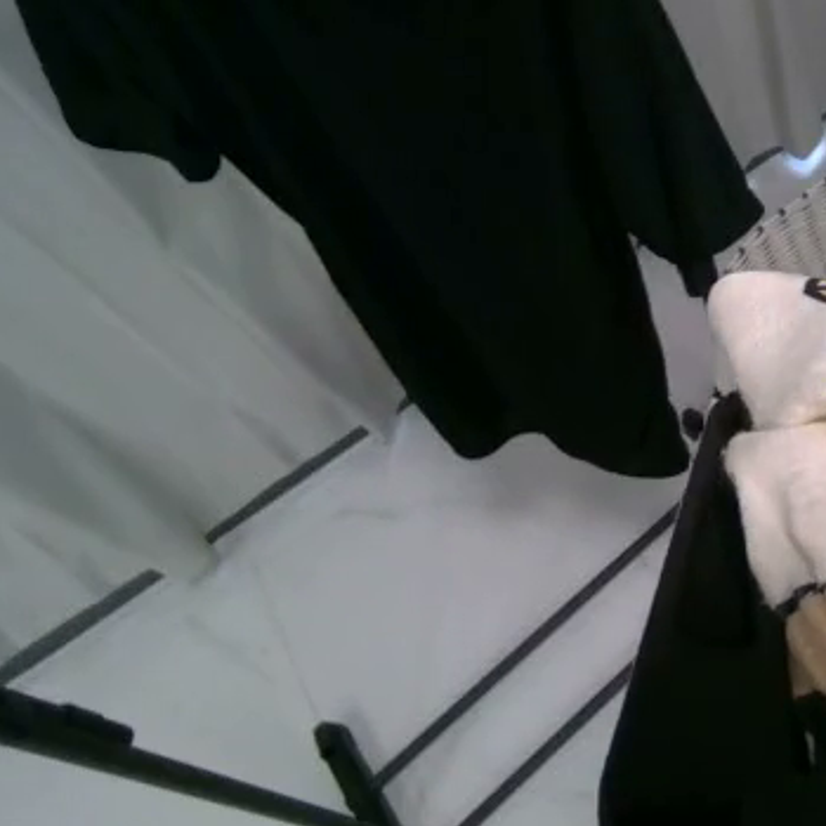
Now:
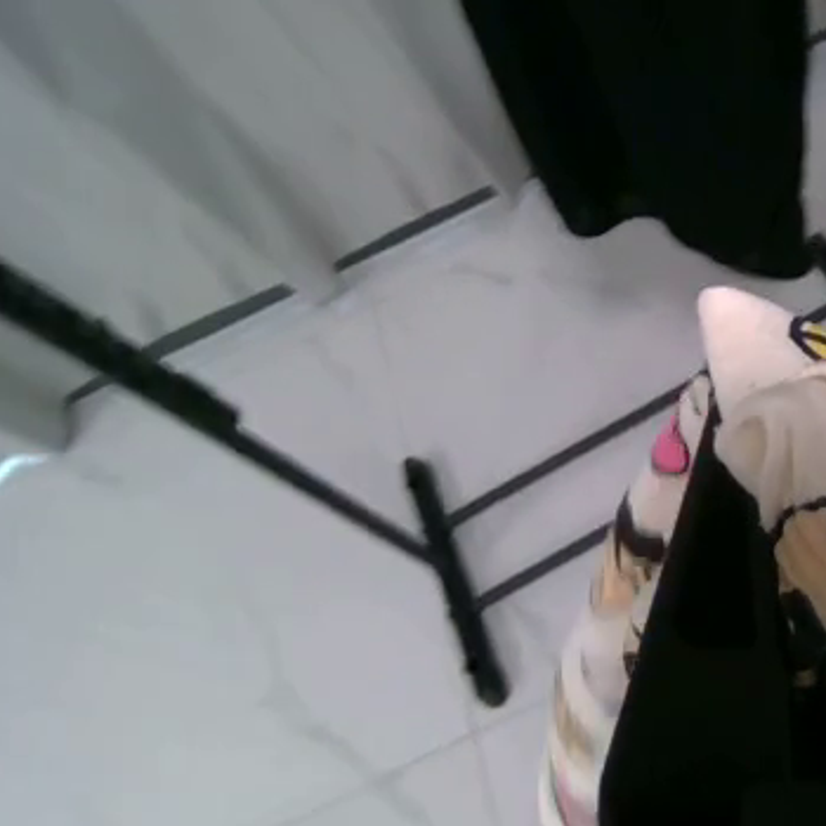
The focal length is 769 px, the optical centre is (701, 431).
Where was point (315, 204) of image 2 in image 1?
[178, 480]
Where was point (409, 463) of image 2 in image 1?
[321, 730]
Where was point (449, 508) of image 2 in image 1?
[374, 769]
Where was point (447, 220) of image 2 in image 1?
[321, 468]
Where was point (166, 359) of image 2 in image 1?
[19, 681]
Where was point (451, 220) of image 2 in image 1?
[326, 467]
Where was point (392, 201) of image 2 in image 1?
[262, 460]
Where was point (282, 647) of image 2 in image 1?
out of view
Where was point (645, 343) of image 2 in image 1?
[546, 547]
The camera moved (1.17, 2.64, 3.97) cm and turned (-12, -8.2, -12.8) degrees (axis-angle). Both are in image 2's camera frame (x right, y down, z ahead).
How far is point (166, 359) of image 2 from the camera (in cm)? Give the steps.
In image 1: (19, 681)
Lens distortion: too large to triangulate
Estimated depth ≈ 138.7 cm
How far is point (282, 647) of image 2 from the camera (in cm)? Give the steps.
In image 1: out of view, so can't triangulate
Estimated depth ≈ 109.3 cm
